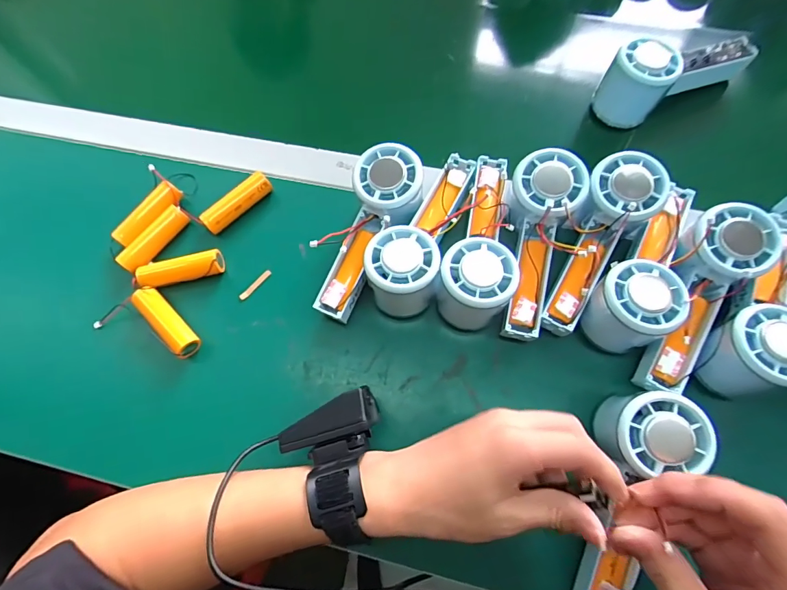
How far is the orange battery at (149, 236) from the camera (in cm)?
38.9
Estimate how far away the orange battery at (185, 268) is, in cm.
37.7
